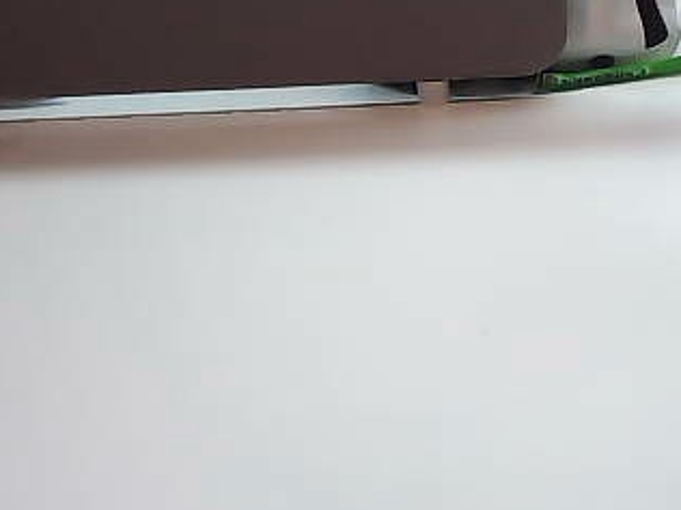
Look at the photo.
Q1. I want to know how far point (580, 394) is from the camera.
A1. 39.6 centimeters, roughly.

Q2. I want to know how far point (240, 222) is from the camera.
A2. 58.2 centimeters, roughly.

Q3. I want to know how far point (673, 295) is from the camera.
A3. 45.2 centimeters, roughly.

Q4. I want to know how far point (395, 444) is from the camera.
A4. 38.8 centimeters, roughly.

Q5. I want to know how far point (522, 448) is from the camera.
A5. 37.4 centimeters, roughly.

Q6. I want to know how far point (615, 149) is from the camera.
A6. 61.2 centimeters, roughly.

